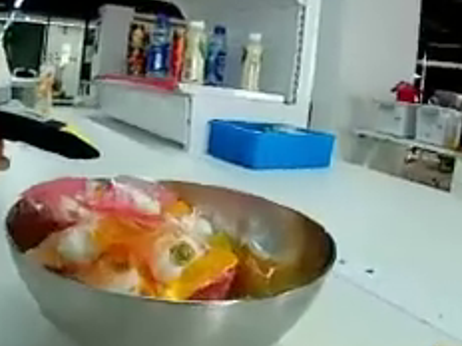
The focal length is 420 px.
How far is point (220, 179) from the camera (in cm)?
78.8
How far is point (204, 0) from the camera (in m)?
1.418
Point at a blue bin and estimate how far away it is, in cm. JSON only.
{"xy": [237, 142], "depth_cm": 94.8}
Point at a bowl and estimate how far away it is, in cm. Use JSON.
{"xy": [140, 333], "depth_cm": 16.8}
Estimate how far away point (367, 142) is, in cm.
298.9
